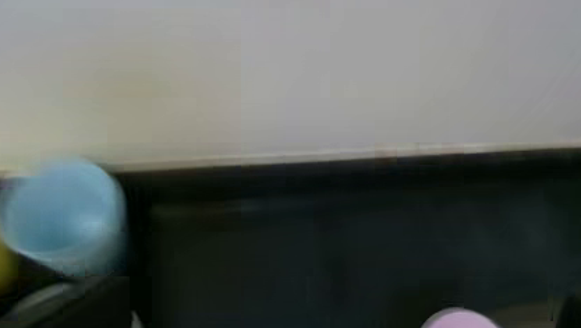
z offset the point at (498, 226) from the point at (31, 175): 147 millimetres
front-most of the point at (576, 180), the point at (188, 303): the point at (188, 303)
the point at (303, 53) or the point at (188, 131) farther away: the point at (188, 131)
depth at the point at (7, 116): 304 millimetres
